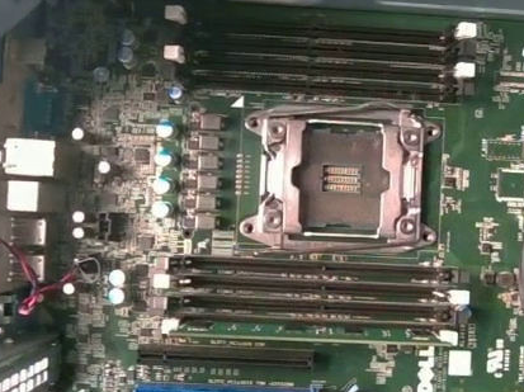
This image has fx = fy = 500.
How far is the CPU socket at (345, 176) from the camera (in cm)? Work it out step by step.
True span ~ 8.3 cm
Opposite edges: (261, 175), (419, 178)
Span in pixels = sqrt((419 - 261)**2 + (178 - 175)**2) = 158 px
Distance = focal length * true span / span in pixels = 500 * 8.3 / 158 = 26.3 cm
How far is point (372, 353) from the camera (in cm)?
26.7
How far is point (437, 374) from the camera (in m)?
0.268
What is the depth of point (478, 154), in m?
0.270
